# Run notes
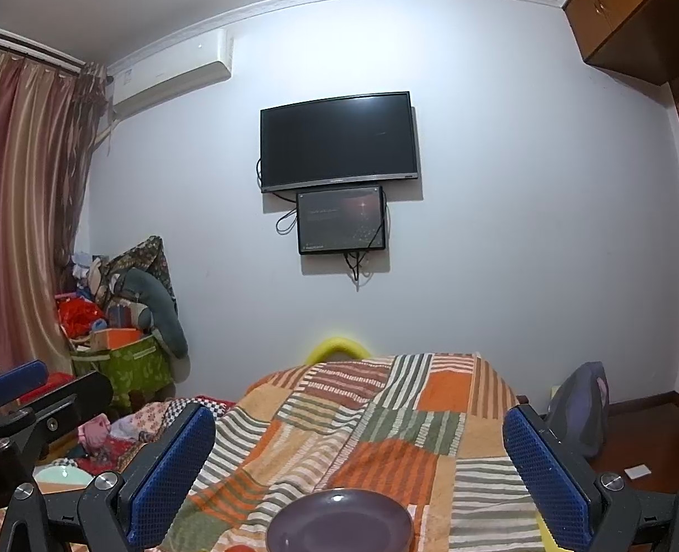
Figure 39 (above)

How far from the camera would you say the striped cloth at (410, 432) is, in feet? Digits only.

2.0

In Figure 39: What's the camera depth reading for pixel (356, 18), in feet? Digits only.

4.9

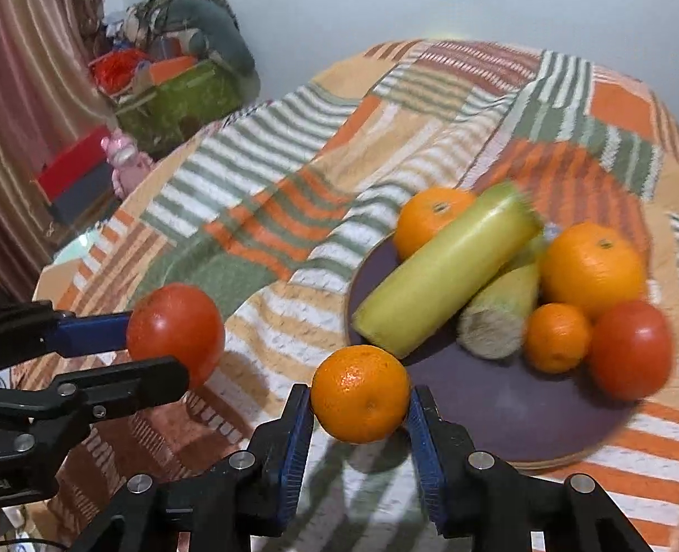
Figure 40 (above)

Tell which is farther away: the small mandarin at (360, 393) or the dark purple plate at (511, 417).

dark purple plate

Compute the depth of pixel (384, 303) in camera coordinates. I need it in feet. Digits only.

0.5

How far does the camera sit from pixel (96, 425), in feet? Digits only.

0.6

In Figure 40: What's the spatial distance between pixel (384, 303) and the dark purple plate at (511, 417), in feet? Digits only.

0.3

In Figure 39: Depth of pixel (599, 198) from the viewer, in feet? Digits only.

4.4

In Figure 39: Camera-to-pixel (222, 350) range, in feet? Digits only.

5.6

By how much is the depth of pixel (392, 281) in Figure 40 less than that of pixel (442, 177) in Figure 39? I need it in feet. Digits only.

4.3

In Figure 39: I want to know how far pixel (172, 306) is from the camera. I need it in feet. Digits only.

5.4

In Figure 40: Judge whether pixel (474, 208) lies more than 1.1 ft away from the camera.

no

